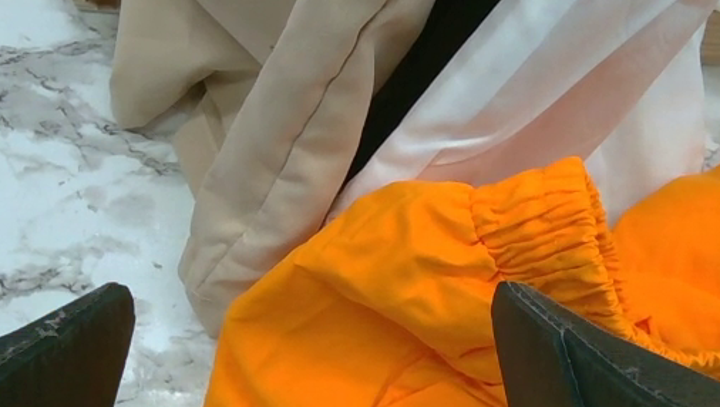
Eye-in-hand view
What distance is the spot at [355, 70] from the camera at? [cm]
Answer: approx. 20.4 centimetres
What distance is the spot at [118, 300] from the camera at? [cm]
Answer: approx. 13.7 centimetres
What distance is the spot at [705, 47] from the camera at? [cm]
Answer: approx. 42.2 centimetres
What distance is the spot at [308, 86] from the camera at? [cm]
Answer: approx. 20.5 centimetres
